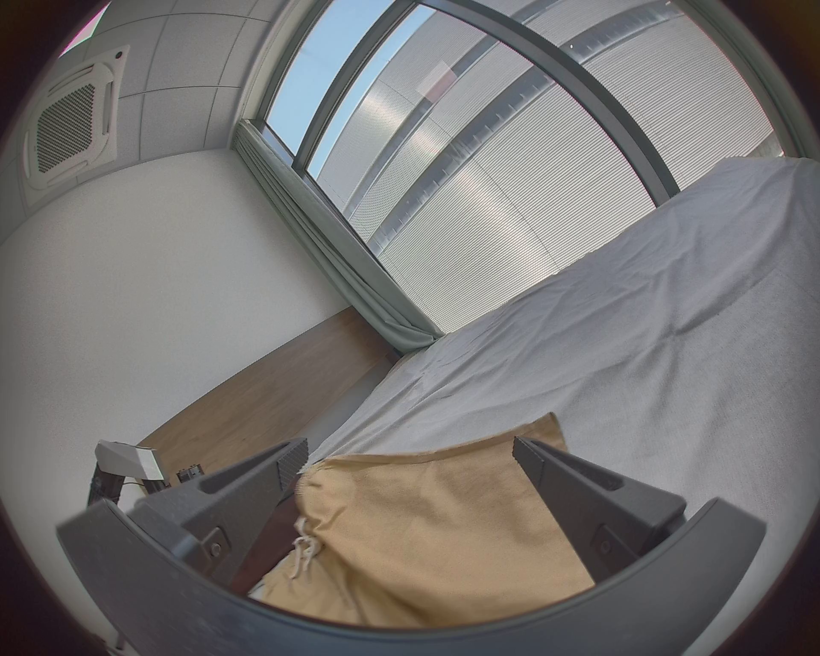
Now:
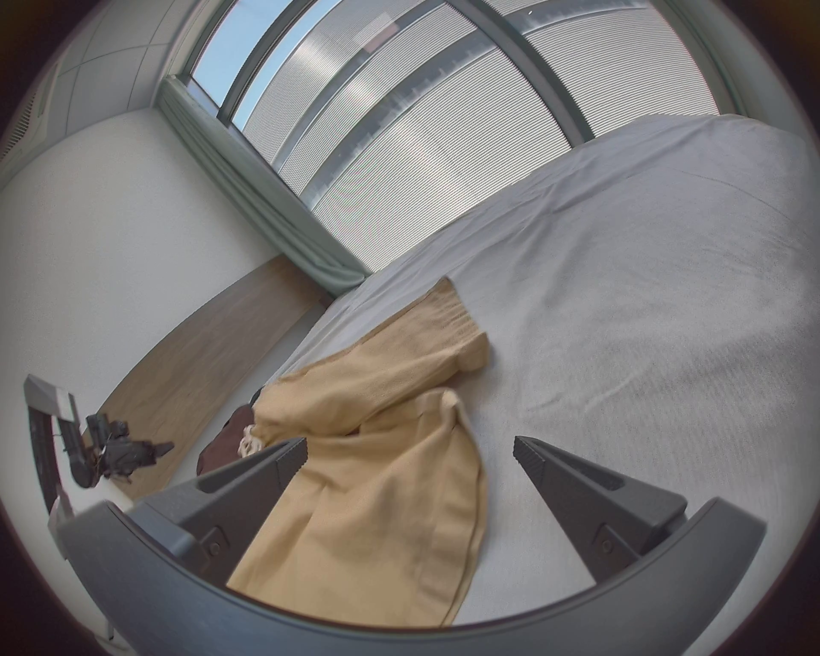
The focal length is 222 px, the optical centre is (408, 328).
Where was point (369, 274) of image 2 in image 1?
[439, 336]
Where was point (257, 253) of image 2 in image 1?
[327, 304]
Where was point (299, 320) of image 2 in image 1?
[363, 376]
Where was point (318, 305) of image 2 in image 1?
[385, 361]
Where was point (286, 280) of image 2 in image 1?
[353, 333]
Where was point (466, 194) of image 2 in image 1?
[544, 254]
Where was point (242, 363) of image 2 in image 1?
[302, 415]
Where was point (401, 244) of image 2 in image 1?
[473, 305]
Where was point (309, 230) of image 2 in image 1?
[379, 286]
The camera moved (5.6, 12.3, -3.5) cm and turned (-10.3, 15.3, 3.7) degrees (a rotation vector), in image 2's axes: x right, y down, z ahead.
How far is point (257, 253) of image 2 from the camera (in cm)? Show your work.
In image 1: (327, 304)
Lens distortion: too large to triangulate
Depth ≈ 114.8 cm
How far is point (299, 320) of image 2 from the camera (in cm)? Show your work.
In image 1: (363, 376)
Lens distortion: small
Without the rotation = (363, 376) rotated by (10.3, -15.3, -3.7) degrees = (300, 343)
Parallax in y = 343 − 320 = 23 px
Pixels from centre = 343 − 328 = 15 px
Depth = (focal length × move down − pixels from centre × move ahead) ÷ parallax = (222 × 12.3 − 15 × (-3.5)) ÷ 23 = (2730.6 − (-52.5)) ÷ 23 = 2783.1 ÷ 23 = 121.0 cm
